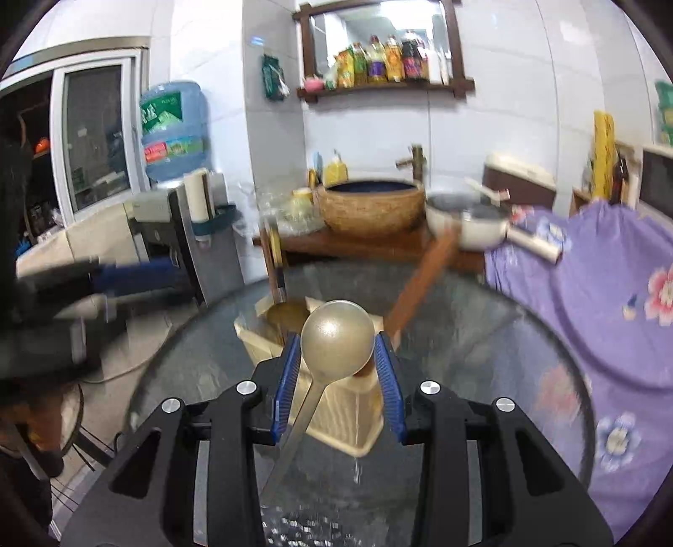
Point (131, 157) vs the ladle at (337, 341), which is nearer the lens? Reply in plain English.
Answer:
Pretty sure it's the ladle at (337, 341).
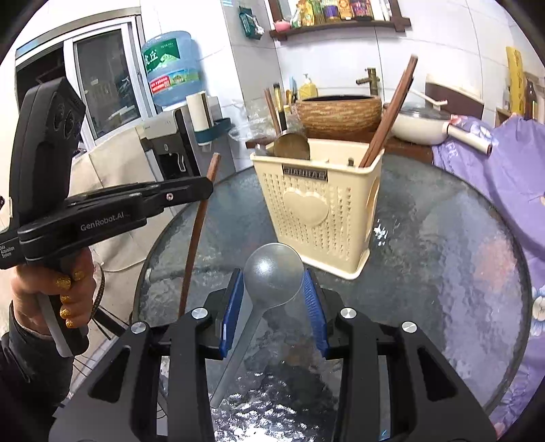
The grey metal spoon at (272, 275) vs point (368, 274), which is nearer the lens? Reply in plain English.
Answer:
Pretty sure it's the grey metal spoon at (272, 275).
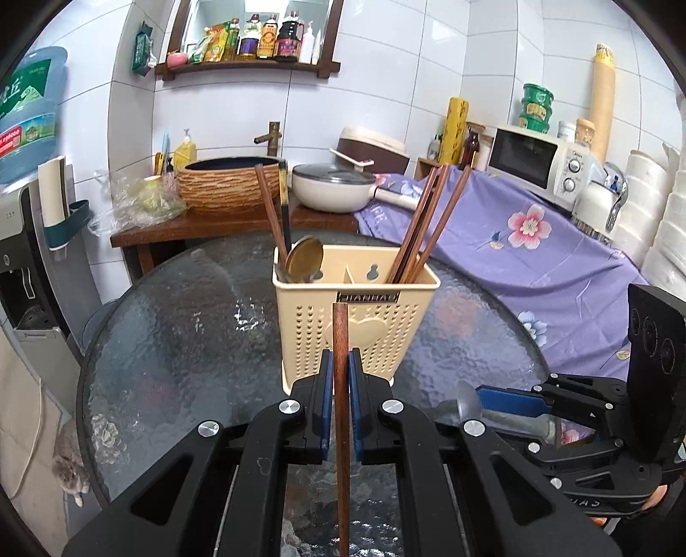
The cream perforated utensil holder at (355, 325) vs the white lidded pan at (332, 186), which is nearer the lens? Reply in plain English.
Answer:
Pretty sure it's the cream perforated utensil holder.
